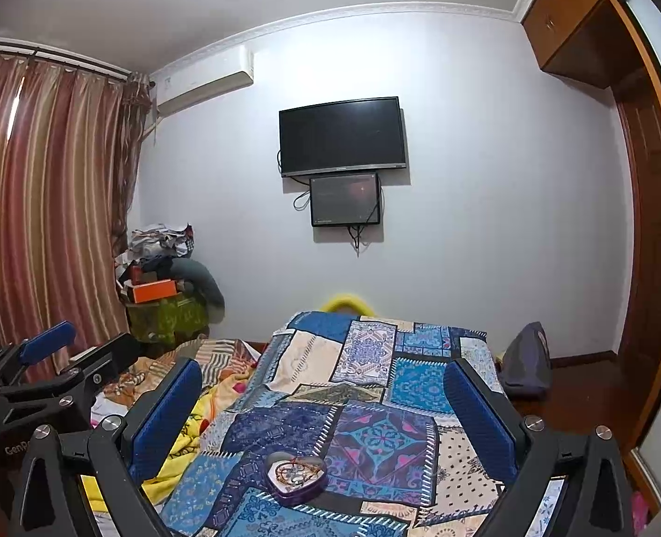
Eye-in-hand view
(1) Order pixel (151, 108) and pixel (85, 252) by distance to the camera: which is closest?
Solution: pixel (85, 252)
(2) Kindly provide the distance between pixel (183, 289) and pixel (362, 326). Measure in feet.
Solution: 4.1
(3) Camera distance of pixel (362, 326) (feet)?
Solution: 3.4
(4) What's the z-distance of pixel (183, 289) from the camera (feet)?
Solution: 5.5
